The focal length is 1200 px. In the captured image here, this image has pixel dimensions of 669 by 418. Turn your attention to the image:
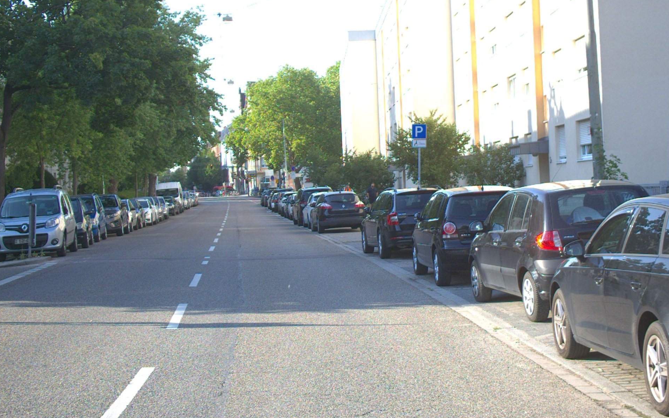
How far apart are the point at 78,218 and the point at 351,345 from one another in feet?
66.5

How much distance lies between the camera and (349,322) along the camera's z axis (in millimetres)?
14693

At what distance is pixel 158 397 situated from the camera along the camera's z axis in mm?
9286

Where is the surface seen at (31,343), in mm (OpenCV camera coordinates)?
(-3225, 1419, 12808)

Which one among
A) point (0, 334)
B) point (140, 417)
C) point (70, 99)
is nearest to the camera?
point (140, 417)

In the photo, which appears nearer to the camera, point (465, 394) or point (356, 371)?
point (465, 394)

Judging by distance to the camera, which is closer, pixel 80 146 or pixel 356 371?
pixel 356 371

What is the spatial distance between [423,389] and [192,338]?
4187 mm

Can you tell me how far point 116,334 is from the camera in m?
13.5

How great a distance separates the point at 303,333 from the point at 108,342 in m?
2.16

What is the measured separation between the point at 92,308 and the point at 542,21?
35.4 metres

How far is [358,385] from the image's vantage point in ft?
32.4

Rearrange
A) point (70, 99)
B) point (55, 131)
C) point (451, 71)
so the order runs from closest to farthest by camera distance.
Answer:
point (70, 99) < point (55, 131) < point (451, 71)

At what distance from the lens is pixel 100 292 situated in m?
19.2

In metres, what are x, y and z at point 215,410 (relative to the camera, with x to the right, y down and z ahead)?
(-0.86, 1.44, 8.65)

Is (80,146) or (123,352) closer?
(123,352)

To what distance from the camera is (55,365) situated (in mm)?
11170

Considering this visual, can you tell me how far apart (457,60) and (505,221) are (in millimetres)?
60948

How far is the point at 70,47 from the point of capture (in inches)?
1898

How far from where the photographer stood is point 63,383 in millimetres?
10032

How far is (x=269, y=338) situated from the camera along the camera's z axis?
13.2 m

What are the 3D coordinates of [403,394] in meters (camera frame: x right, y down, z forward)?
(0.54, 1.44, 9.42)

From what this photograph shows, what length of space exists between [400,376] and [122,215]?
36283mm
